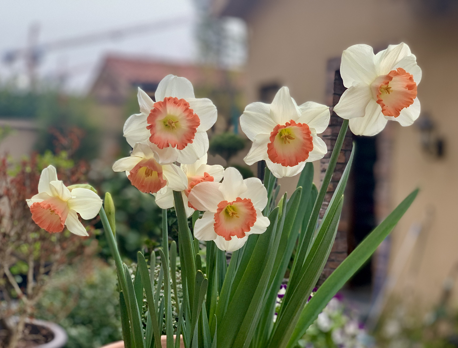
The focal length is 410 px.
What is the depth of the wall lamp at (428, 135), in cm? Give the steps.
Edges: (419, 117), (443, 157)
Physical size: about 30.6 cm
Size in pixels = sqrt((443 - 419)^2 + (157 - 117)^2) = 47 px
Depth = focal length * physical size / size in pixels = 410 * 30.6 / 47 = 266.9 cm
